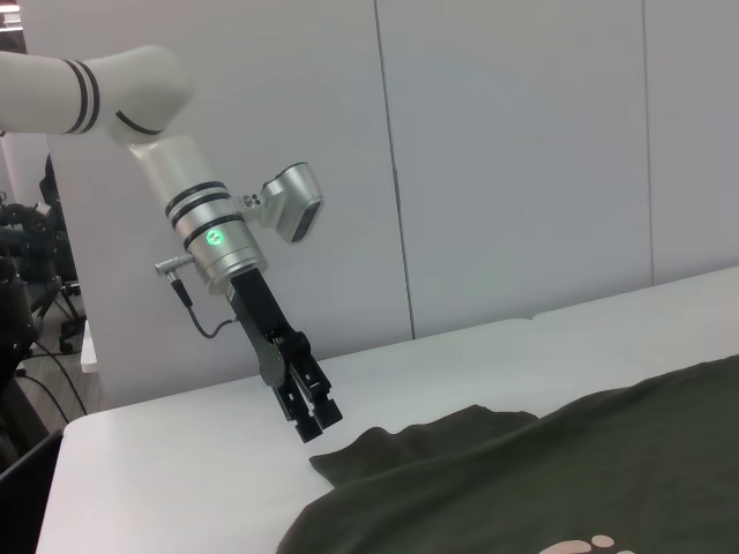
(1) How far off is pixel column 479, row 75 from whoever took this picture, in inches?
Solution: 35.9 inches
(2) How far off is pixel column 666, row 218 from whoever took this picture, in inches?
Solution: 41.6 inches
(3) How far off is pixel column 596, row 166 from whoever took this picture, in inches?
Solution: 39.3 inches
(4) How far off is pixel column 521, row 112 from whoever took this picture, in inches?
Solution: 37.1 inches
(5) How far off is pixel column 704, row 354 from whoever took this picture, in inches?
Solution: 30.2 inches
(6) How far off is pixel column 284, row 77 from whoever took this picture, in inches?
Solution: 32.9 inches
